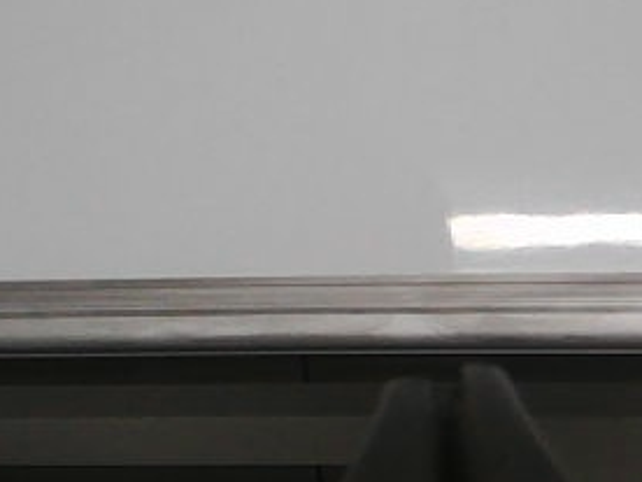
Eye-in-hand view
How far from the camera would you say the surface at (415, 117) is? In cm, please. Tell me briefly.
I'd estimate 32.4 centimeters.

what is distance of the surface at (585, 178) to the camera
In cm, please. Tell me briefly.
I'd estimate 31.3 centimeters.

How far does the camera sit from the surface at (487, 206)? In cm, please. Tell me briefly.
32.1 centimeters, roughly.

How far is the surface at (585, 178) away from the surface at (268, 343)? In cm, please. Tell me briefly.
approx 10.1 centimeters

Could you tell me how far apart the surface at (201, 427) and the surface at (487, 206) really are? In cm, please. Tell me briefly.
Around 11.9 centimeters.

